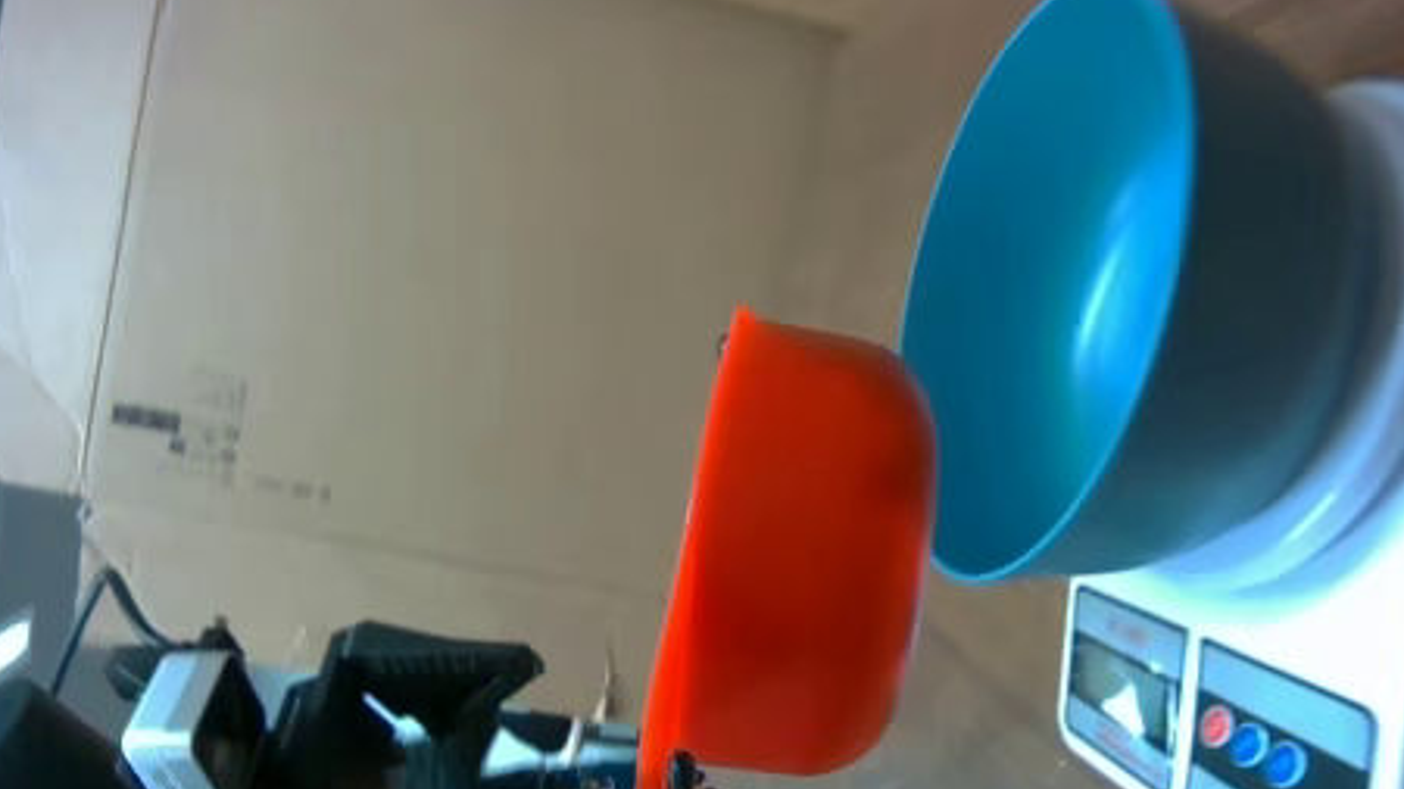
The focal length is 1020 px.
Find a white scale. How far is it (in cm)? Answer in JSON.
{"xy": [1265, 656], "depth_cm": 27.5}
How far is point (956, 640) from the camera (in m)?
0.52
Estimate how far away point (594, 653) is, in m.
1.14
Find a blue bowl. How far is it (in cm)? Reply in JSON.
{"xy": [1149, 132], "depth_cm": 31.5}
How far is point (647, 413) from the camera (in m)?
1.08
